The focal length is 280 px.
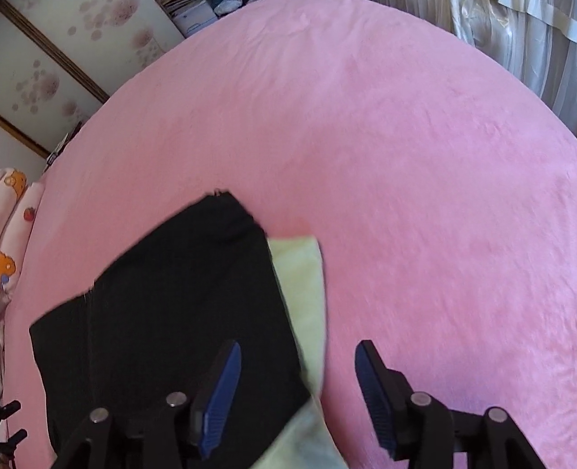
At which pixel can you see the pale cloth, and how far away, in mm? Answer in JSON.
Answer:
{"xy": [305, 279], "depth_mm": 215}

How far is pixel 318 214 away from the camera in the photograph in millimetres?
240

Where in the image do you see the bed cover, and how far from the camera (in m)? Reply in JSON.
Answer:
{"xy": [453, 189], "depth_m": 0.199}

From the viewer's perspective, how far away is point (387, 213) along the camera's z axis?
214 millimetres

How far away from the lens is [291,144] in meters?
0.295

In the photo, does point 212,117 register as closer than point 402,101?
No

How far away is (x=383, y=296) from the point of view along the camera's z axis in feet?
0.617

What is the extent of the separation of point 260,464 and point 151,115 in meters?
0.689

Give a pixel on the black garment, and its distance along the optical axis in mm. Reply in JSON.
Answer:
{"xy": [171, 306], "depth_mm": 236}

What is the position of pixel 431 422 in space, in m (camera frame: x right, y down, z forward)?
(0.040, 0.051, 0.056)

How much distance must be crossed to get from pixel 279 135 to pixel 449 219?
21.0cm

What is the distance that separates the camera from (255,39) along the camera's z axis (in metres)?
0.529

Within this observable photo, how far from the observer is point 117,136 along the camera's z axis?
2.048ft

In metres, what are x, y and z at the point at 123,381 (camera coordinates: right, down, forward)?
(-0.171, 0.143, 0.214)

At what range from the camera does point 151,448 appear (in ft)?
0.159

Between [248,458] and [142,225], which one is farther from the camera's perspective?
[142,225]

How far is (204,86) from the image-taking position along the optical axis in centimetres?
49.4

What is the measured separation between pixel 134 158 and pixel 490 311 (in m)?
0.597

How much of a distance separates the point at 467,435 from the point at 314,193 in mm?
224
